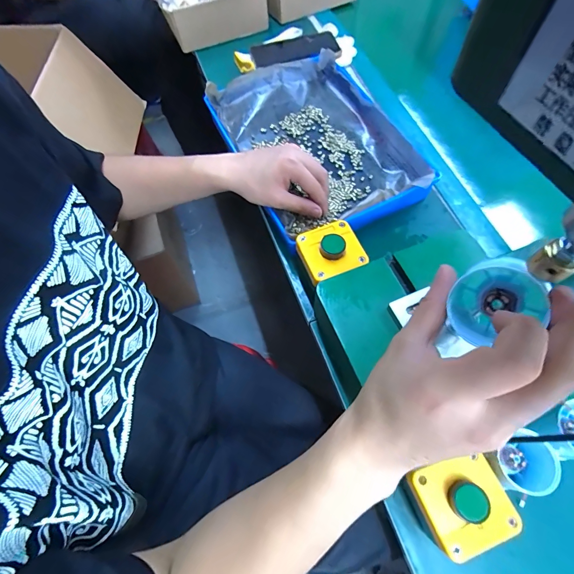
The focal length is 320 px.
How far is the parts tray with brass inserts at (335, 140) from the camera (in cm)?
48.4
